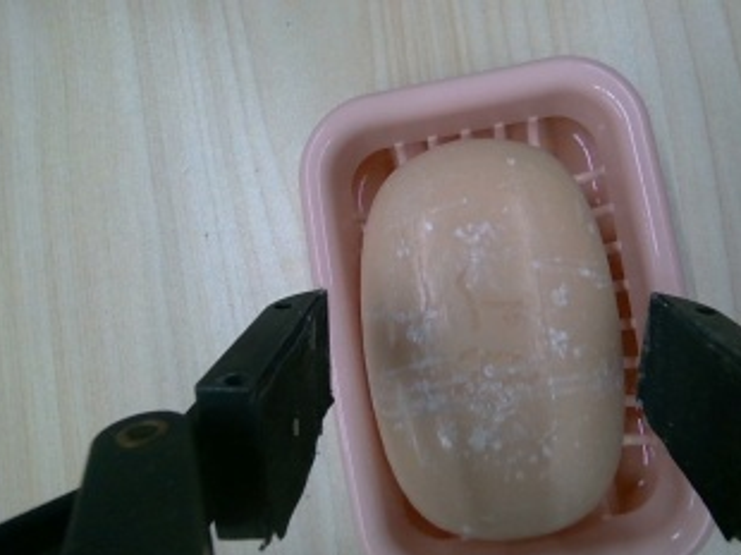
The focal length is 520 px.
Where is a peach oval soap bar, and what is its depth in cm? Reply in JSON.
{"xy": [493, 333], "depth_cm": 10.8}
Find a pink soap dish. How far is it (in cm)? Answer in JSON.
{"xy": [560, 104], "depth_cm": 12.4}
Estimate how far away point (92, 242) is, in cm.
16.5
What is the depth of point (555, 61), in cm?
12.2
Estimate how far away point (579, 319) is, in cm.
10.9
